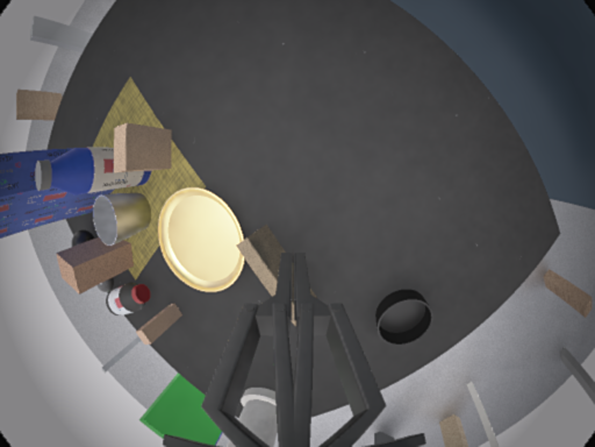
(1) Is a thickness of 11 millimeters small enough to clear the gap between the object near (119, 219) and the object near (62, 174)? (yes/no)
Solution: No.
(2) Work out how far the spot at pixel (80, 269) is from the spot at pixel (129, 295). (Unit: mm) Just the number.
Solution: 94
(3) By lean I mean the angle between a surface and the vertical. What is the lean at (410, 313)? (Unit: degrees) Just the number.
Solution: 90
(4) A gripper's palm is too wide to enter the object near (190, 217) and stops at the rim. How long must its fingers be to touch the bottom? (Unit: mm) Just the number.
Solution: 10
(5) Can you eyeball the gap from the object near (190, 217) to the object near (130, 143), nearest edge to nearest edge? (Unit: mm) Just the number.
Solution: 35
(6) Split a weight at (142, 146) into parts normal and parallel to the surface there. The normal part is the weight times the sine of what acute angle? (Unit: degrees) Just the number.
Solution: 0
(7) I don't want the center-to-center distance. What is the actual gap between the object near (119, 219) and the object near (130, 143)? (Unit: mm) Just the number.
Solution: 43
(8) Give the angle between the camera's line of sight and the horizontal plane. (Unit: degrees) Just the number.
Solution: 73
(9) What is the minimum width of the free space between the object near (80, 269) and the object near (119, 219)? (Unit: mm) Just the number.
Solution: 30
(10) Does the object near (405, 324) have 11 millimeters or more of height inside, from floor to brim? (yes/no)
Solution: Yes.
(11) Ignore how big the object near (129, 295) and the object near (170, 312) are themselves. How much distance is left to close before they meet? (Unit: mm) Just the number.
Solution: 26
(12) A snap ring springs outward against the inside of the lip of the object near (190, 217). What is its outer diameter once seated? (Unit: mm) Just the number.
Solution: 128
